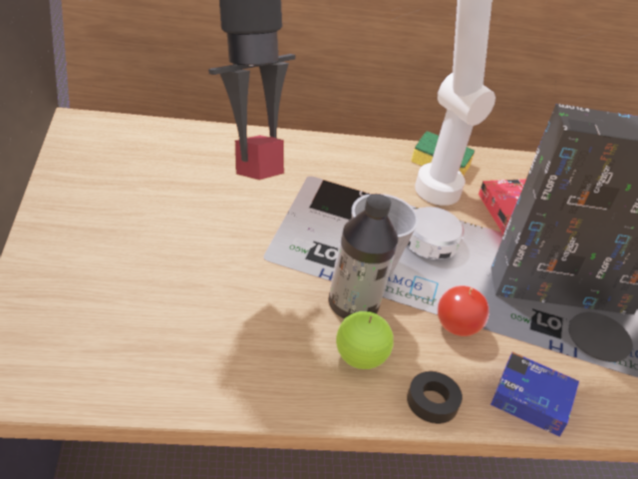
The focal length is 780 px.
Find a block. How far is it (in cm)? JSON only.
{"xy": [260, 158], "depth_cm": 91.0}
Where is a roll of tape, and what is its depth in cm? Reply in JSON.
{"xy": [430, 407], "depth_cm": 90.3}
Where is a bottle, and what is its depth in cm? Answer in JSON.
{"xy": [364, 259], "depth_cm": 94.2}
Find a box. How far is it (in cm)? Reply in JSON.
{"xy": [535, 393], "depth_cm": 93.1}
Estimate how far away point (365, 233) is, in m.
0.93
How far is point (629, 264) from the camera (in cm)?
103.8
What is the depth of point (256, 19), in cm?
84.8
